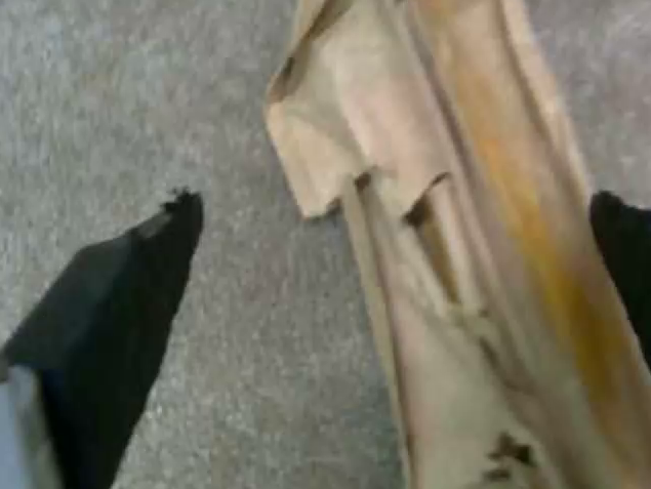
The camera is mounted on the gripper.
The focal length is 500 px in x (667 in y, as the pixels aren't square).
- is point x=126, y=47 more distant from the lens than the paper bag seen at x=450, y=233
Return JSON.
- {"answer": true}
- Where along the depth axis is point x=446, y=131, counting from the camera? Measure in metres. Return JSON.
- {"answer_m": 0.131}
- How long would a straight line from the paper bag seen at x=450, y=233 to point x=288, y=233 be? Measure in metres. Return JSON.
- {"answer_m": 0.056}
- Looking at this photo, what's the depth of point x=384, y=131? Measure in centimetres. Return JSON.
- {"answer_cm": 13.9}
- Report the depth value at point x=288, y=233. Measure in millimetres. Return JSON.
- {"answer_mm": 164}
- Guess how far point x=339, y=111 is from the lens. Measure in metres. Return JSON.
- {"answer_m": 0.144}
